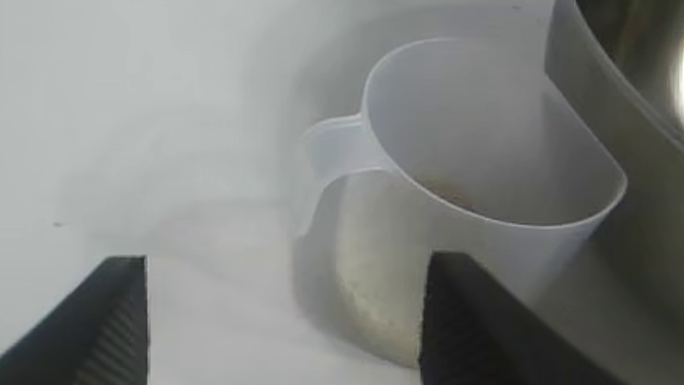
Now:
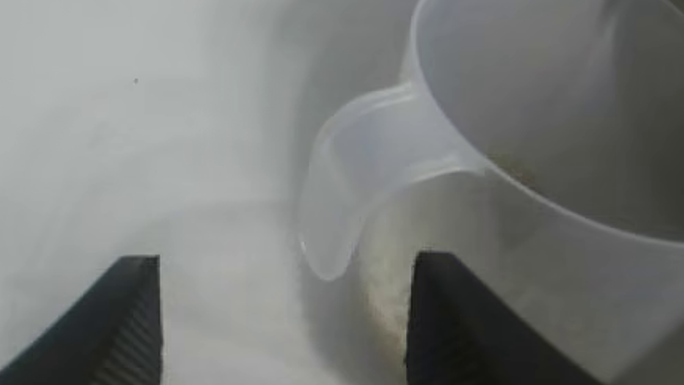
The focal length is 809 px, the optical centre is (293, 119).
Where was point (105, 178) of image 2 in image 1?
[161, 171]
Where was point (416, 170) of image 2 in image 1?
[351, 167]
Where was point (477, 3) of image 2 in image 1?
[422, 70]
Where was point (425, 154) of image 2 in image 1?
[358, 158]
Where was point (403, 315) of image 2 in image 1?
[356, 280]
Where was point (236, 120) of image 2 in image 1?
[259, 140]
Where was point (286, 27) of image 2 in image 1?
[306, 76]
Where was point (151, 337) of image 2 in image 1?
on the gripper
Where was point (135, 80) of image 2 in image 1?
[189, 105]
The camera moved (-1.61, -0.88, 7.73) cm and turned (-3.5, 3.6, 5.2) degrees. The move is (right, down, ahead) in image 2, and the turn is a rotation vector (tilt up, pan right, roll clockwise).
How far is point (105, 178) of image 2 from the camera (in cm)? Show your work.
In image 1: (161, 171)
Lens distortion: small
With the camera's turn undone = (161, 171) rotated by (3.5, -3.6, -5.2) degrees = (112, 136)
Disparity in y = 136 - 178 = -42 px
Pixels from centre = 136 - 119 = 17 px
Depth = (focal length * move down - pixels from centre * move ahead) / disparity = (809 * (-0.88) - 17 * 7.73) / (-42) = (-711.92 - 131.41) / (-42) = -843.33 / (-42) = 20.1 cm
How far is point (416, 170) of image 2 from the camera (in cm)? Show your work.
In image 1: (351, 167)
Lens distortion: small
With the camera's turn undone = (351, 167) rotated by (3.5, -3.6, -5.2) degrees = (302, 114)
Disparity in x = 302 - 416 = -114 px
Pixels from centre = 302 - 293 = 9 px
Depth = (focal length * move right - pixels from centre * move ahead) / disparity = (809 * (-1.61) - 9 * 7.73) / (-114) = (-1302.49 - 69.57) / (-114) = -1372.06 / (-114) = 12.0 cm
